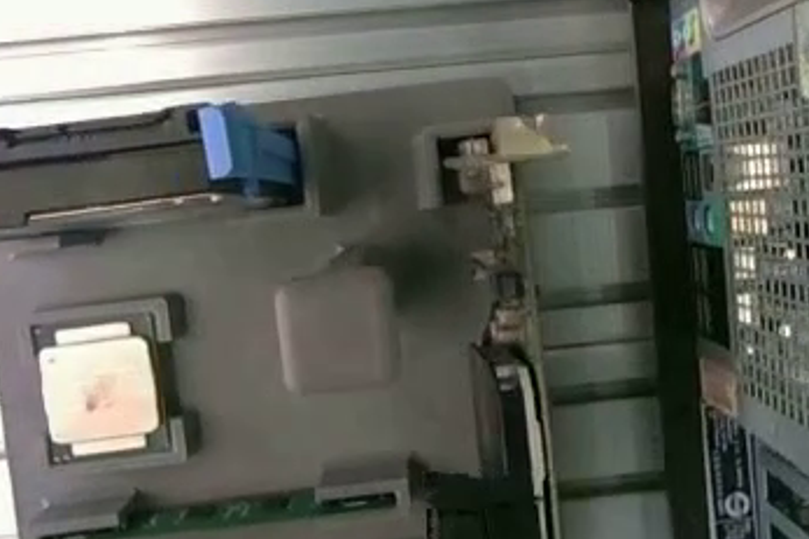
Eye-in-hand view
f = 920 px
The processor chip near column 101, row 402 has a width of 0.04 m.
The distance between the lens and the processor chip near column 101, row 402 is 0.35 m.
